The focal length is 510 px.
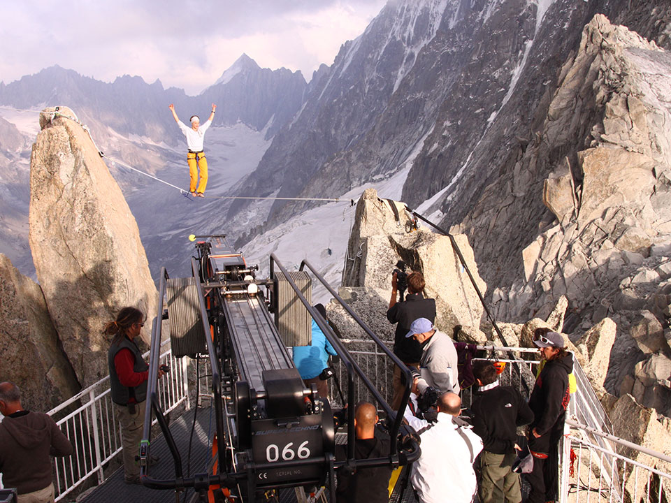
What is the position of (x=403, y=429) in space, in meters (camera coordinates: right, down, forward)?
(0.44, 1.14, 3.29)

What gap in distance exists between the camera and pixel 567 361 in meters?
4.77

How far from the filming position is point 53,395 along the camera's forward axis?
8.95 meters

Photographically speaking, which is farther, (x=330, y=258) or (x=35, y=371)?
(x=330, y=258)

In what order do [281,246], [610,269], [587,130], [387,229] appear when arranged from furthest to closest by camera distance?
1. [281,246]
2. [587,130]
3. [610,269]
4. [387,229]

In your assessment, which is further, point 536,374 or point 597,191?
point 597,191

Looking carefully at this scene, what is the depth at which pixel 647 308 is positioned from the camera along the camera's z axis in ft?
48.9

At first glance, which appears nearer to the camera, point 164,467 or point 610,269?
point 164,467

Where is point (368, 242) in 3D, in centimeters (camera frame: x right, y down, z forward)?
(74, -21, 1139)

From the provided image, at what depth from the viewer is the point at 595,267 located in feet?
59.7

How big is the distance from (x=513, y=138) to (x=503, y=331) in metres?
32.4

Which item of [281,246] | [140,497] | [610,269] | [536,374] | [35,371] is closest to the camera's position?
[140,497]

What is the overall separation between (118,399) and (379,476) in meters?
2.84

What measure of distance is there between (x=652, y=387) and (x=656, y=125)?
41.0ft

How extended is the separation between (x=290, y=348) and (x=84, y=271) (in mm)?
6013

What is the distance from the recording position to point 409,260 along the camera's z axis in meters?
9.68

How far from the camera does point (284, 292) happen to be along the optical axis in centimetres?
500

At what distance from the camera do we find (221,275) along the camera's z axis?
5.10m

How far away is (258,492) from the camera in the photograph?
290cm

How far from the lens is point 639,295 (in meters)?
15.6

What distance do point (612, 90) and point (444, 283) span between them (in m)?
17.8

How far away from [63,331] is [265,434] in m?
8.23

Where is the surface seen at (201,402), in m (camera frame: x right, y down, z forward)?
(-2.03, 2.29, 7.79)
